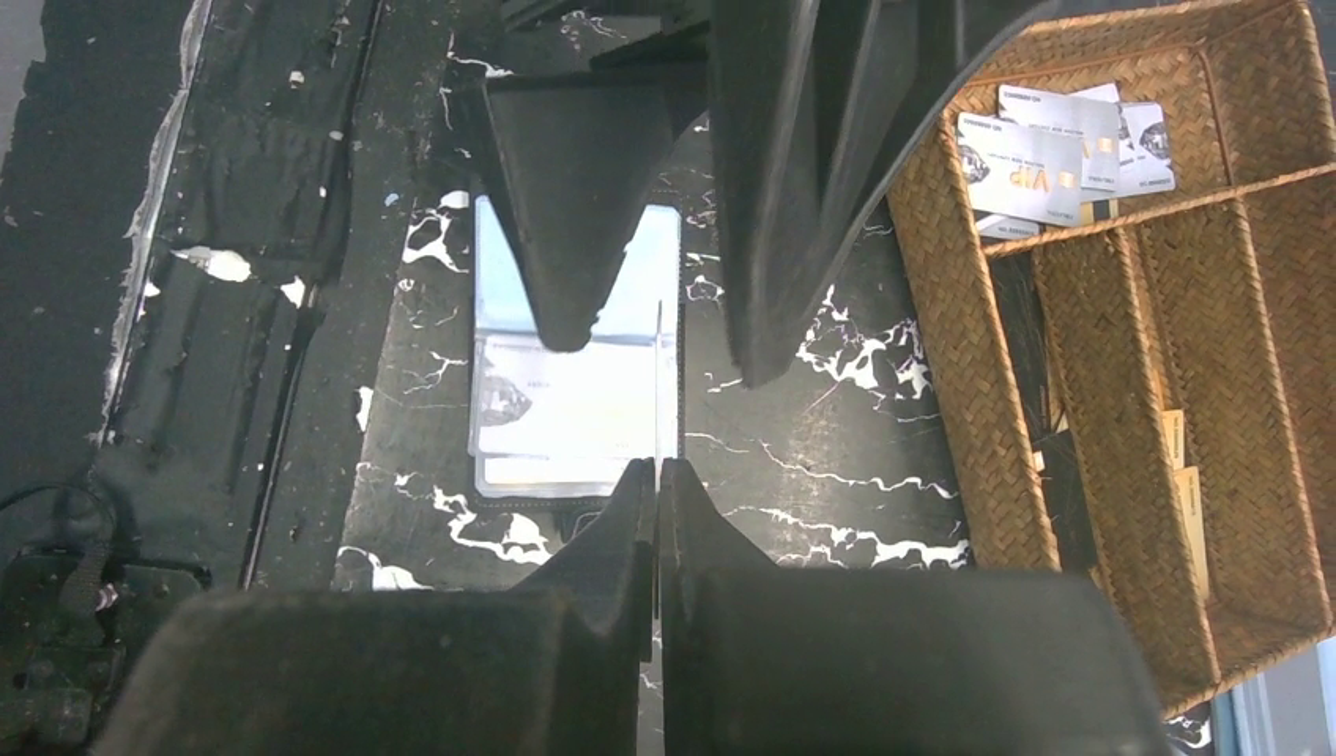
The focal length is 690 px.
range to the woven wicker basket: 0.38 m
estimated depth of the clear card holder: 0.32 m
